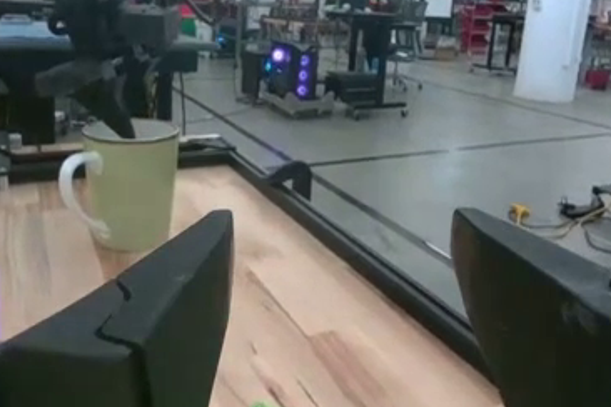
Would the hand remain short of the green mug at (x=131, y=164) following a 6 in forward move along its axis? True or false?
True
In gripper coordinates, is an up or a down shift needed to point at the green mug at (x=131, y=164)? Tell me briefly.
It's down in the gripper's frame.
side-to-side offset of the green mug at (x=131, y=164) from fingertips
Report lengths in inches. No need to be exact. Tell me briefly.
Looks like 6 in to the left.
